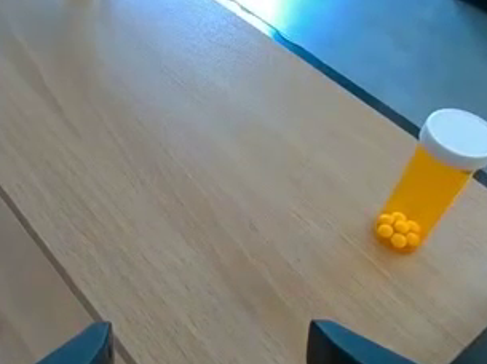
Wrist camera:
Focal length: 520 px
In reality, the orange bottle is 0.023 metres wide.
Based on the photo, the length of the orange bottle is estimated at 0.065 metres.
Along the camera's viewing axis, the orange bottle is 0.200 metres out.
